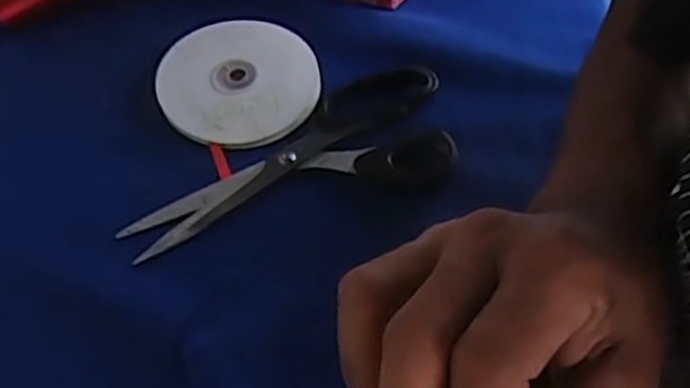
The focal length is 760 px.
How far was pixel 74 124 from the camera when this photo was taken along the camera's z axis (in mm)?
484

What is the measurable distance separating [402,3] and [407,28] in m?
0.03

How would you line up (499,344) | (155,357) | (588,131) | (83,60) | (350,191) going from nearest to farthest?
(499,344)
(588,131)
(155,357)
(350,191)
(83,60)

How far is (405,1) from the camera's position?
561 mm

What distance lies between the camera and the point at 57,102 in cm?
49.1

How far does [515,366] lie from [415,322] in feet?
0.10

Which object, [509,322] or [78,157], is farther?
[78,157]

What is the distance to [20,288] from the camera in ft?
1.39

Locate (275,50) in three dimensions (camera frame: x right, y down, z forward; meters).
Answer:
(-0.048, -0.098, 0.517)

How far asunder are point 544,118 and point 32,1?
1.156 feet

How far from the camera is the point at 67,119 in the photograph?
485 mm

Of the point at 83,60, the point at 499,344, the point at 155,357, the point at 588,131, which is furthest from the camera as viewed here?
the point at 83,60

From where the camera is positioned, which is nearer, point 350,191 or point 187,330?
point 187,330

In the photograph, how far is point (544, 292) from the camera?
0.22m

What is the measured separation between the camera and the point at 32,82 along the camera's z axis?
49.9 cm

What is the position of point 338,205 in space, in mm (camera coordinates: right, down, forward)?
(-4, 7, 458)

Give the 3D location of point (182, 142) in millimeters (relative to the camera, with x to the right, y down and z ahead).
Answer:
(-104, -33, 483)

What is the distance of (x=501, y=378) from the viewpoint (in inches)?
8.17

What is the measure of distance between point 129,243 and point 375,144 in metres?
0.16

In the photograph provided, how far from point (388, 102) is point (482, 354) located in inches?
11.89

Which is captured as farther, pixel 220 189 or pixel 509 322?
pixel 220 189

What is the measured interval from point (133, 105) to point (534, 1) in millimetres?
301

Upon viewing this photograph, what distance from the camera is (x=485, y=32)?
0.55 meters
